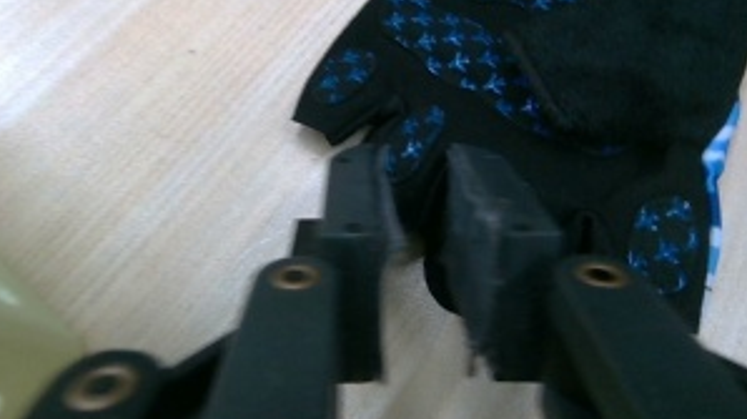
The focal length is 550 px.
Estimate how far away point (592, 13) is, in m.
0.12
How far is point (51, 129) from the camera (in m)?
0.14
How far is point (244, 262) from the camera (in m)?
0.12
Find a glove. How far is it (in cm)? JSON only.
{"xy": [545, 46], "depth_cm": 11.5}
